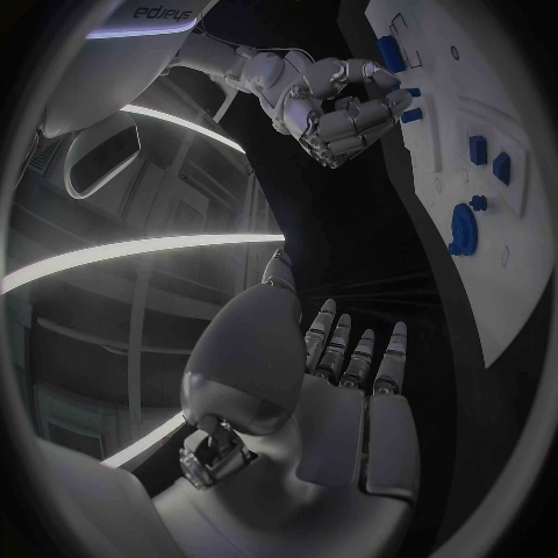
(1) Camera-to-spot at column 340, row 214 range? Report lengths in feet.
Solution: ~4 feet
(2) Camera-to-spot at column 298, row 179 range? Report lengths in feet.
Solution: ~5 feet
